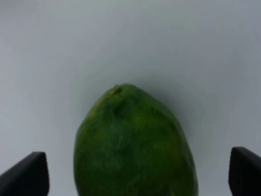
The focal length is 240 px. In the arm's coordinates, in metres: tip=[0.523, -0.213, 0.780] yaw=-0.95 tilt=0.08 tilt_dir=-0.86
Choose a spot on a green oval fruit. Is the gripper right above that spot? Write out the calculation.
Green oval fruit: pixel (134, 143)
Where the gripper would land: (139, 162)
Error right in the picture ≈ -0.004 m
Error up in the picture ≈ 0.019 m
Picture right, in the arm's axes = (cos(yaw), sin(yaw)) = (cos(-0.95), sin(-0.95)) = (0.582, -0.813)
Picture up, in the arm's axes = (-sin(yaw), cos(yaw)) = (0.813, 0.582)
Move = error right * picture right + error up * picture up = -0.004 * (0.582, -0.813) + 0.019 * (0.813, 0.582) = (0.013, 0.014) m
New position = tip + move = (0.523, -0.213) + (0.013, 0.014) = (0.536, -0.199) m
Length of the move = sqrt(0.013^2 + 0.014^2) = 0.019 m
Lined up (within 0.02 m)? 0.019 < 0.02, so yes
